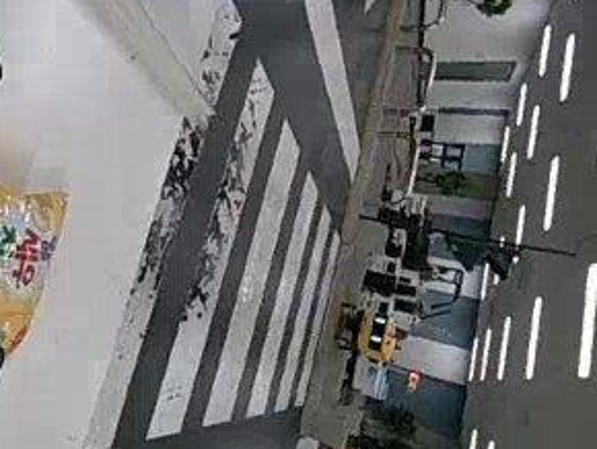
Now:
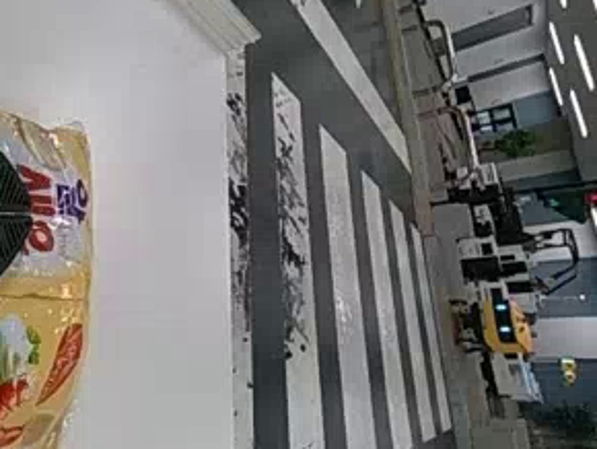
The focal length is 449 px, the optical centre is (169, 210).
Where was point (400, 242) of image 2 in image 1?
[319, 243]
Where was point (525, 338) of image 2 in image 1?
[389, 350]
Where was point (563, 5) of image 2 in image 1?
[540, 74]
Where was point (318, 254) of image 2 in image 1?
[241, 237]
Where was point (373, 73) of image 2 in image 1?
[354, 79]
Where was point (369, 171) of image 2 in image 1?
[315, 173]
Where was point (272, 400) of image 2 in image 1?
[157, 352]
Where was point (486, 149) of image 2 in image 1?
[427, 180]
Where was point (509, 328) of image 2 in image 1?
[379, 339]
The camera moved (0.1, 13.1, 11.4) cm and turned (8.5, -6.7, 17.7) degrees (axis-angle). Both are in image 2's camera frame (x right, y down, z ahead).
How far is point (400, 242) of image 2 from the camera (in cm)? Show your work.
Match in image 1: (319, 243)
Lens distortion: small
Corrected for the turn = (319, 243) rotated by (-8.5, 6.7, -17.7) degrees = (396, 254)
Shift in y = 254 - 242 = 12 px
Pixels from centre = 254 - 210 = 44 px
Depth = (focal length * move down - pixels from centre * move ahead) / shift = (449 * 13.1 - 44 * 11.4) / 12 = (5881.9 - 501.6) / 12 = 5380.3 / 12 = 448.4 cm
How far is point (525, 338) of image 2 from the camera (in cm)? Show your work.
Match in image 1: (389, 350)
Lens distortion: small
Corrected for the turn = (389, 350) rotated by (-8.5, 6.7, -17.7) degrees = (520, 346)
Shift in y = 346 - 338 = 8 px, too small to triangulate
Depth by eye: about 548.6 cm
